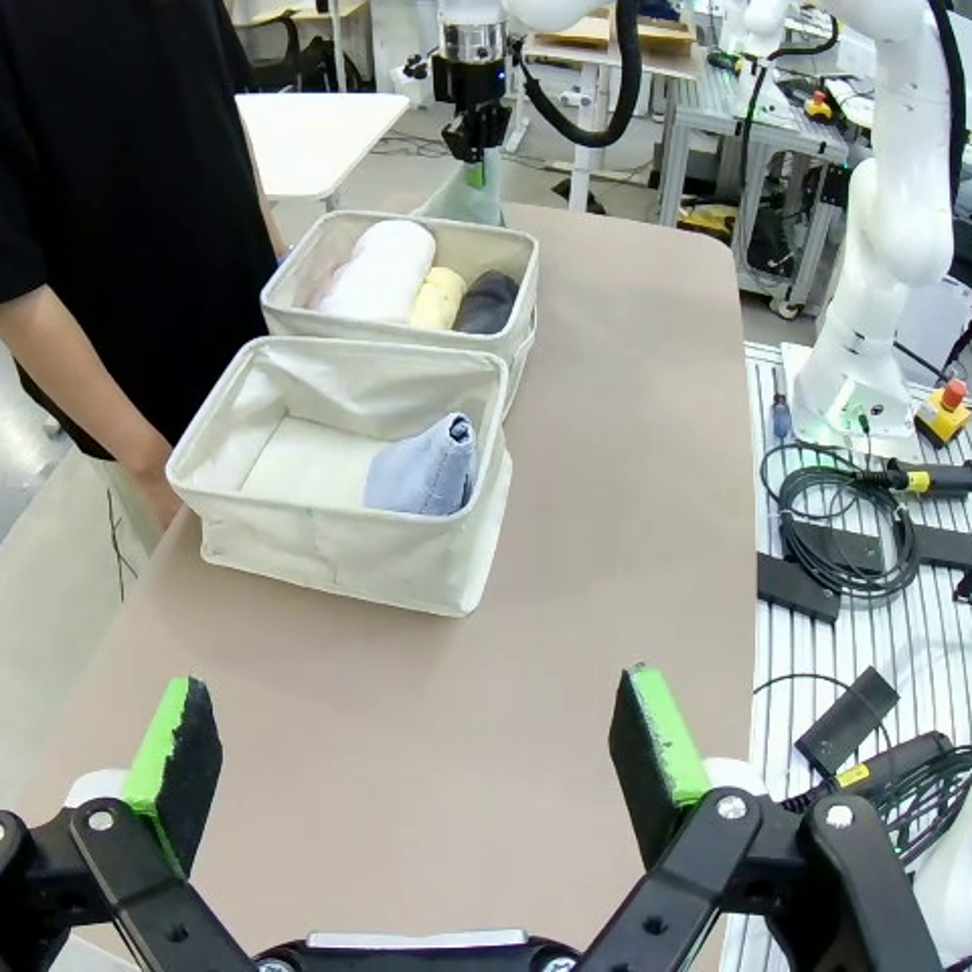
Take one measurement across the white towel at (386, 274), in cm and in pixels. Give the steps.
Real size: about 8.5 cm
Endpoints: (352, 260), (419, 289)
Size in the image = sqrt((419 - 352)^2 + (289 - 260)^2) = 73 px
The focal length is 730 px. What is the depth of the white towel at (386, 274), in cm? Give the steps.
Depth = focal length * real size / size in the image = 730 * 8.5 / 73 = 85.0 cm
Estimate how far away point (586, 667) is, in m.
0.623
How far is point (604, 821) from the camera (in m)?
0.531
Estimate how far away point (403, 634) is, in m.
0.654
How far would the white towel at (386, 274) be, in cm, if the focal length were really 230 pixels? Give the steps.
Depth = focal length * real size / size in the image = 230 * 8.5 / 73 = 26.8 cm
